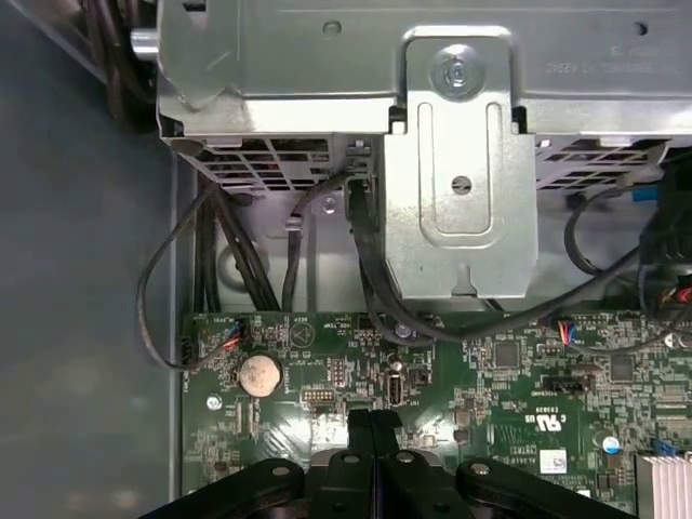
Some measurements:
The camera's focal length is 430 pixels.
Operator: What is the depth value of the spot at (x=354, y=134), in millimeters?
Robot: Roughly 140mm
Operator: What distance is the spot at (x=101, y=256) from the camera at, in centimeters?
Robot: Roughly 14.8cm
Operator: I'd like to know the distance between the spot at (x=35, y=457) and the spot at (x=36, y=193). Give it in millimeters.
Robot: Roughly 73mm
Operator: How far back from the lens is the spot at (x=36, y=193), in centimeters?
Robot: Roughly 11.9cm
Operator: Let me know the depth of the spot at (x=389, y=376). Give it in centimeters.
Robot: Roughly 20.2cm
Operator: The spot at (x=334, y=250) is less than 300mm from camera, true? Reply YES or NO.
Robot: YES
